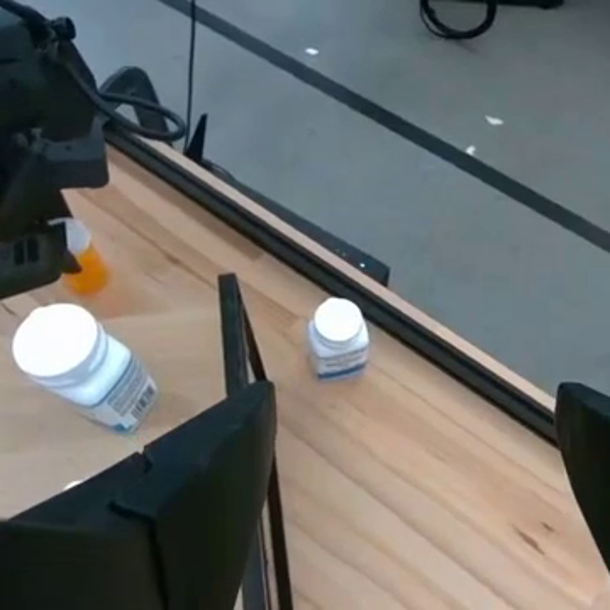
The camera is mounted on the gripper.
Query: How far is the fingertip position from the white bottle at (72, 356)?
Result: about 8.5 inches
